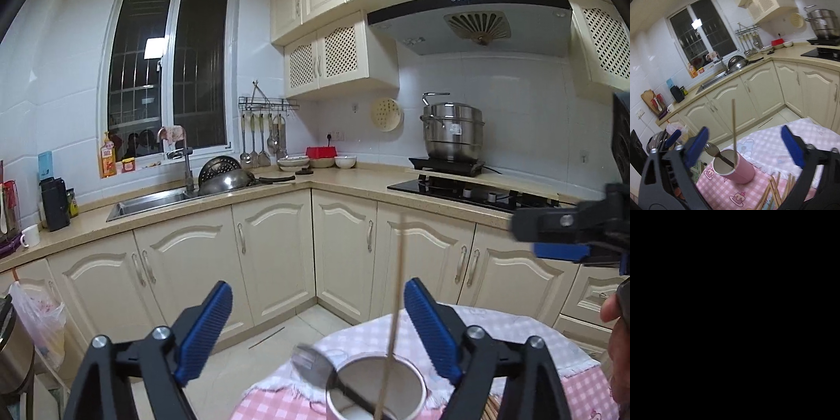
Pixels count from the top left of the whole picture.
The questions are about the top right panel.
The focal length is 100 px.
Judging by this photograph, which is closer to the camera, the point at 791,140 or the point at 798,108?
the point at 791,140

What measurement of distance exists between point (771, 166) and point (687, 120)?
3.721 ft

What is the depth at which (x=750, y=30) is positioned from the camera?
1.276m

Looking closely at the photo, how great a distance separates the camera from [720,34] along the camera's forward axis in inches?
52.51

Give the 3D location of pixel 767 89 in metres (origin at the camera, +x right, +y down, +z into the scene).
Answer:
(0.397, -0.192, 1.167)

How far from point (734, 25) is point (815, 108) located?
1.599m

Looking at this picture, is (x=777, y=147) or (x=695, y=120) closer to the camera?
(x=777, y=147)

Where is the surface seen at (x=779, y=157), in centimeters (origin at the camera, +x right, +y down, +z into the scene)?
(13.1, 16.4, 25.5)

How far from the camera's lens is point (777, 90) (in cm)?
120.6

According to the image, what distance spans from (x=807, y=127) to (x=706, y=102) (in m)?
1.001

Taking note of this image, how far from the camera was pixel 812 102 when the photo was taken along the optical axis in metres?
0.703

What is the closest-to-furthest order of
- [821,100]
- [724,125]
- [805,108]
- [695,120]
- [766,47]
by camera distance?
[821,100]
[805,108]
[695,120]
[724,125]
[766,47]

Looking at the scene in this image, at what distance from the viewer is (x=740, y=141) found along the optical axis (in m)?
0.387

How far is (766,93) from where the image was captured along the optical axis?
1.191 meters

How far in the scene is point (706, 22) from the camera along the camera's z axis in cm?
118.3

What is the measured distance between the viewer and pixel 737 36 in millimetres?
1319

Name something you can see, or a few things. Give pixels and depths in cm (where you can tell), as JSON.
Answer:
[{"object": "wooden chopstick", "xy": [733, 126]}, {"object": "pink checked tablecloth", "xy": [728, 192]}, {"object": "pink cup", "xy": [742, 171], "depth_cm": 20.6}, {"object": "metal spork", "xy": [712, 150], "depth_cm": 24.9}]

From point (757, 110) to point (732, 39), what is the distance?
1.216m
